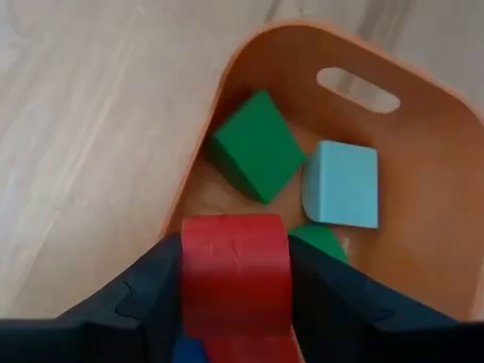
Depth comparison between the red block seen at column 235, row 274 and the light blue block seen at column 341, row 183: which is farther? light blue block
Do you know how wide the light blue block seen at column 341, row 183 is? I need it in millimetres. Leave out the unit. 33
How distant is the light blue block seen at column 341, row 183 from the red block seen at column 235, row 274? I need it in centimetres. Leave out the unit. 8.2
